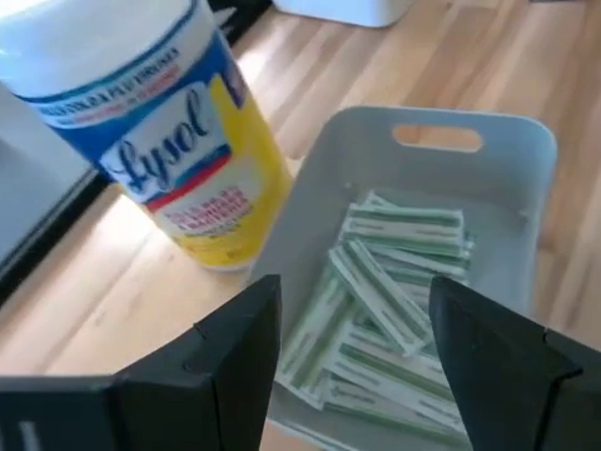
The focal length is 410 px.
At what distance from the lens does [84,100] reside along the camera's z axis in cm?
18.4

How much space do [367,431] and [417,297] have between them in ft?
0.285

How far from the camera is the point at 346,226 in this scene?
301 mm

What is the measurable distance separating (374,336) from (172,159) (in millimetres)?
157

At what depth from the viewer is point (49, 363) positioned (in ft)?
1.087

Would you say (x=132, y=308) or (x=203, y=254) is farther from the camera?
(x=132, y=308)

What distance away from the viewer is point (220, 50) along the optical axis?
21.4cm

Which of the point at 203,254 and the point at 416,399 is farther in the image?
the point at 203,254

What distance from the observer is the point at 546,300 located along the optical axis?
24.2 centimetres

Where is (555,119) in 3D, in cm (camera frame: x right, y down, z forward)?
(20.4, -8.5, 31.1)

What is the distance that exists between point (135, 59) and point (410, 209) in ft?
0.645

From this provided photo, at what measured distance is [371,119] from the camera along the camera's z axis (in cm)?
26.9

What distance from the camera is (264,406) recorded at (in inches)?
3.48

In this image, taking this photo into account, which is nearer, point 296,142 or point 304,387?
point 304,387

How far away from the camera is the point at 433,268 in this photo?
26.7 cm

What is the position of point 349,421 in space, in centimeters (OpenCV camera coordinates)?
(2.9, 11.3, 23.1)

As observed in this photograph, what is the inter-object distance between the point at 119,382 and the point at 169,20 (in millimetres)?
183

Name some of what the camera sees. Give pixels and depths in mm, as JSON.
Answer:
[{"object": "long green-striped strips", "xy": [391, 295], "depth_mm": 261}]
